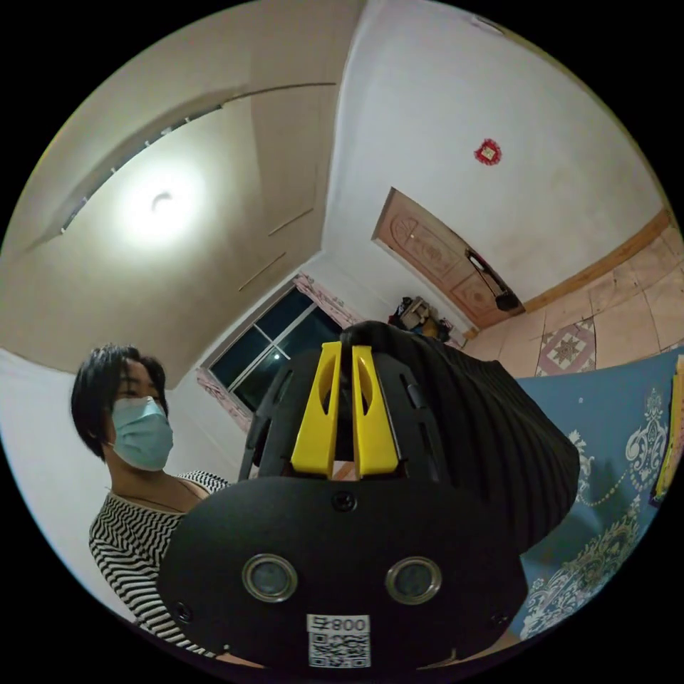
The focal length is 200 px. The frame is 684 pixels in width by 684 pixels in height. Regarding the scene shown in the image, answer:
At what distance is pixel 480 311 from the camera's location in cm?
274.6

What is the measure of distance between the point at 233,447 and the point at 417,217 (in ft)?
16.868

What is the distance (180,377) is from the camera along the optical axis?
3441 mm

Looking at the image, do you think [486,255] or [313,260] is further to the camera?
[313,260]

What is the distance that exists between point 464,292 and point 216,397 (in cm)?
503.0

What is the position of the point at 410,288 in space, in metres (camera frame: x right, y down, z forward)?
(1.188, -1.091, 3.436)

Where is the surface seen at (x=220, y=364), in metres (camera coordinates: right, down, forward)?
(-2.768, 0.345, 3.943)

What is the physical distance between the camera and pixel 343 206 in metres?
3.051

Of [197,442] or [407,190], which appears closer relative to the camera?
[407,190]

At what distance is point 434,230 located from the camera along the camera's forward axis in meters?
2.390

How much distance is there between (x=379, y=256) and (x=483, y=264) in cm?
182.7

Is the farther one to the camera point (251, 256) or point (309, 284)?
point (309, 284)

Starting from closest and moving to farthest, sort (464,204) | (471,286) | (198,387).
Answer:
(464,204) < (471,286) < (198,387)

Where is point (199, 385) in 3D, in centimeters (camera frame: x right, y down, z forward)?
(-311.7, 77.7, 359.6)

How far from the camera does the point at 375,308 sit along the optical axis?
403.9 cm

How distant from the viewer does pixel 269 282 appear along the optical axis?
3.796m

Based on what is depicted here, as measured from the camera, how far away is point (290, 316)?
13.937 feet

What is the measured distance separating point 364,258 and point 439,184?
2.041 metres

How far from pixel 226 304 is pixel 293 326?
1.471 m

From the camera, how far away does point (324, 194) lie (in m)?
2.986

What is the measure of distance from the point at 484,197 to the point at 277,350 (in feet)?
14.161

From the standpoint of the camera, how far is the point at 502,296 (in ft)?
6.998

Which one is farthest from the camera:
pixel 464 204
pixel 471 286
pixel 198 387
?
pixel 198 387
